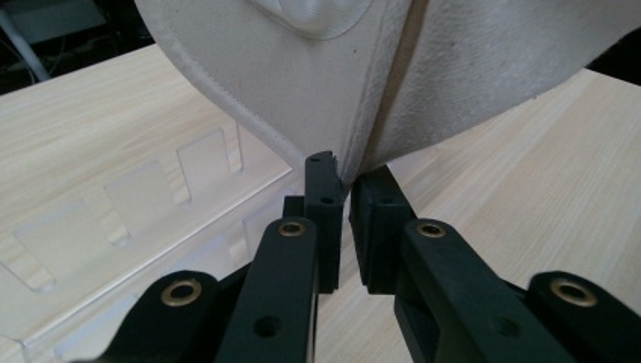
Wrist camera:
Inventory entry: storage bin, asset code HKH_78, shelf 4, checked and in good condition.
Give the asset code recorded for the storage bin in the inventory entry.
HKH_78
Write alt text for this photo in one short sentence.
A black robotic gripper holds a light grey fabric item above a pale wooden table.
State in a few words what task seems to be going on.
Gripping or lifting a fabric item
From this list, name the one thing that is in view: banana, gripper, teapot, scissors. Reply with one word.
Gripper
How much distance separates the camera from the cloth at x=431, y=74?
8.0 cm
